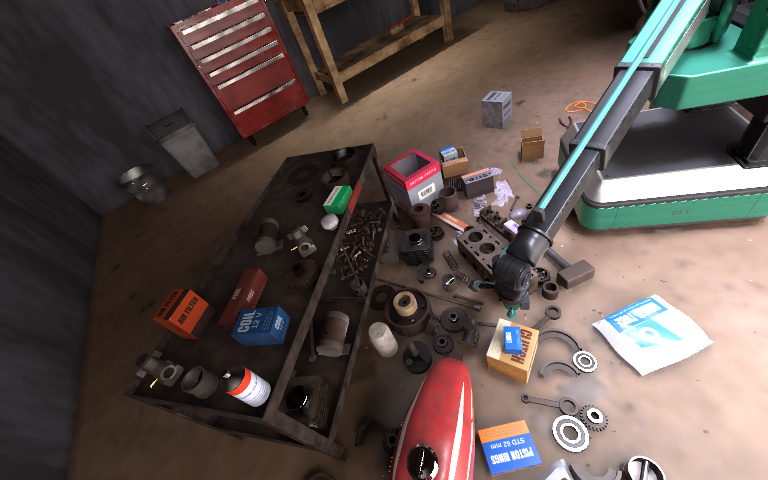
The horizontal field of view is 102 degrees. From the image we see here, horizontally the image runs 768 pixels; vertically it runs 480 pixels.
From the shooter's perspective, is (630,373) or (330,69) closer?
(630,373)

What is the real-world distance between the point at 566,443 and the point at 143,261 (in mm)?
2412

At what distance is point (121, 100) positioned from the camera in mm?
2476

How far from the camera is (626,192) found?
1.05m

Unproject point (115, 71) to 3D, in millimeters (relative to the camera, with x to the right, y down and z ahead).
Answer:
(-2045, -1283, 2382)

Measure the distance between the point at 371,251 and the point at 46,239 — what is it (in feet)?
6.90

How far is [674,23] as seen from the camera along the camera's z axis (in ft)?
2.46

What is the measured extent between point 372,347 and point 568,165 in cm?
86.2

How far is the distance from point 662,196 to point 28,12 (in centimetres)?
363.0

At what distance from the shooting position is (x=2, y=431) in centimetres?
107.6

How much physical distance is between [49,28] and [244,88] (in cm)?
122.3

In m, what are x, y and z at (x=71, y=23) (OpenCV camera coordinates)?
(-2.151, -1.490, 2.153)

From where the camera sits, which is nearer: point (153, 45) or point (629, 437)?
point (629, 437)

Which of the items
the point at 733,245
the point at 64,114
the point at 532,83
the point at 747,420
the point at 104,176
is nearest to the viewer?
the point at 747,420

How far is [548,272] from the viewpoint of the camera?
1130mm

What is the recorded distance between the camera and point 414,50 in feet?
11.11

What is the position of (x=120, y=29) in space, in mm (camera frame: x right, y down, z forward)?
(-1933, -1544, 2295)

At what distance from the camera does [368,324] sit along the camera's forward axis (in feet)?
4.04

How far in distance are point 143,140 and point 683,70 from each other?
3.41m

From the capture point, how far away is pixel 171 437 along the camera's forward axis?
45.18 inches

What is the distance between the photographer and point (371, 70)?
10.978 feet

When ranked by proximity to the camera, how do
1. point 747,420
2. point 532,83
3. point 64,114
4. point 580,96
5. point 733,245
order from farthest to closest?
1. point 64,114
2. point 532,83
3. point 580,96
4. point 733,245
5. point 747,420

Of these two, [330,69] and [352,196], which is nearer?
[352,196]
